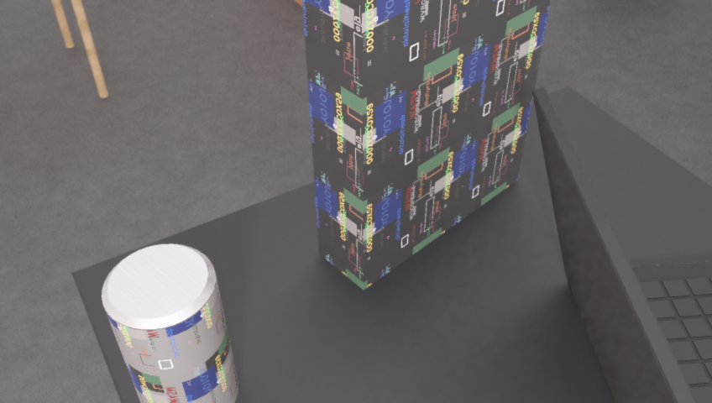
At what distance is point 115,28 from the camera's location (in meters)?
2.74

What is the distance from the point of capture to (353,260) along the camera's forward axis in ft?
1.86

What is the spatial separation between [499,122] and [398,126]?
131 mm

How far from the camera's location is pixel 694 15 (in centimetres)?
276.8

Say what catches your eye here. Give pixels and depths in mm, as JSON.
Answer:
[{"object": "can", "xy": [171, 326], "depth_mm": 407}]

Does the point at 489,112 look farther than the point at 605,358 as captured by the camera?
Yes

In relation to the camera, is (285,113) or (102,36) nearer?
(285,113)

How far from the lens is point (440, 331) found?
547 mm

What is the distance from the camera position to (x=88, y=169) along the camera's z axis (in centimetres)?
213.4

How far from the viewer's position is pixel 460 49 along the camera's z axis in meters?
0.50

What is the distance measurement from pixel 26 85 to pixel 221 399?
2299 millimetres

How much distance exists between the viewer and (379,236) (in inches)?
21.74

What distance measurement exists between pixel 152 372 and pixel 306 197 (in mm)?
260

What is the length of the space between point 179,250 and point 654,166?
18.23 inches

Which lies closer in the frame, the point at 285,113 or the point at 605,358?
the point at 605,358

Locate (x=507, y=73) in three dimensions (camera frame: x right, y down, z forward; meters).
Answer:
(0.117, -0.099, 0.561)

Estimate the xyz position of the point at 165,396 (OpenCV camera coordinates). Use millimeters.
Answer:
(-118, 121, 450)

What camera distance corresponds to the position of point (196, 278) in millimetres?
426
